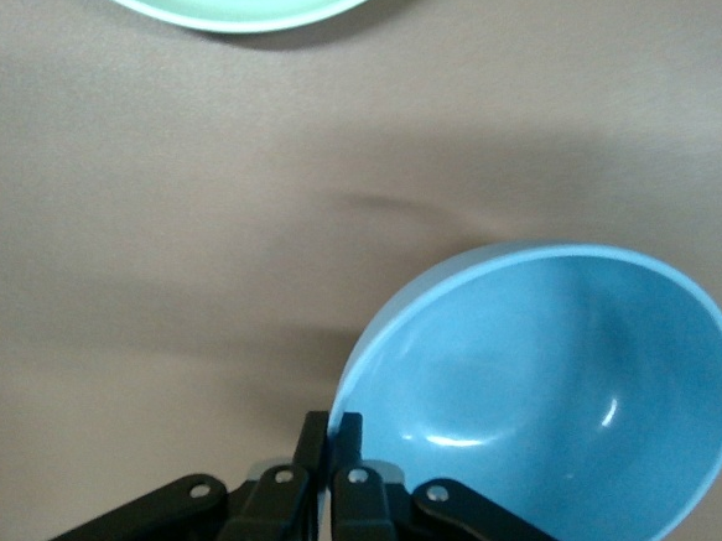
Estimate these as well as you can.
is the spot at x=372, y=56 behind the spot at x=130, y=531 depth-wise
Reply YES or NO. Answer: YES
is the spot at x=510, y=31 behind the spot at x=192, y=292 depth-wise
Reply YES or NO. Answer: NO
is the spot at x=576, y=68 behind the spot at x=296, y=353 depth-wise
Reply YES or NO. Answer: NO
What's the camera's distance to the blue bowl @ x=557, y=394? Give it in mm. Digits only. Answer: 197
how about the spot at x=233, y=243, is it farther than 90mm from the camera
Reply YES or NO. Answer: YES
